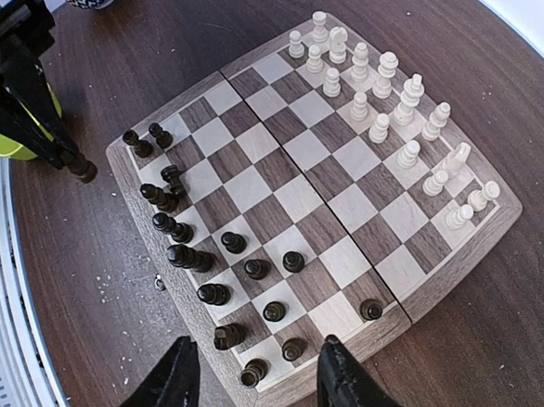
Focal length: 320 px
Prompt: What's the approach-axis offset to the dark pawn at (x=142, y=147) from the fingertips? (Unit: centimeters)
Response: Roughly 20.4 cm.

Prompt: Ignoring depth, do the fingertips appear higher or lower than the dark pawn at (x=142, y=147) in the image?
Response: Lower.

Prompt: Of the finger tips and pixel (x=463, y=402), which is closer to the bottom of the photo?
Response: Pixel (x=463, y=402).

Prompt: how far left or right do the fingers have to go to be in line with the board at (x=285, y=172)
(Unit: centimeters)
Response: Right: 2.5 cm.

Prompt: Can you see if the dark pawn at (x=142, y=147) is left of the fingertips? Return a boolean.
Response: True

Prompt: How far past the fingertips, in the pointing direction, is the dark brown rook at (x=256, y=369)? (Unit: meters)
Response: Roughly 0.061 m.

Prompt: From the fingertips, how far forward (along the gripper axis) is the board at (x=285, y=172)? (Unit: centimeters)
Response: Roughly 17.3 cm.

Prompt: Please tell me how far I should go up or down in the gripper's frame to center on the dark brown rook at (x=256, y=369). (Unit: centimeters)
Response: Down: 10.7 cm.

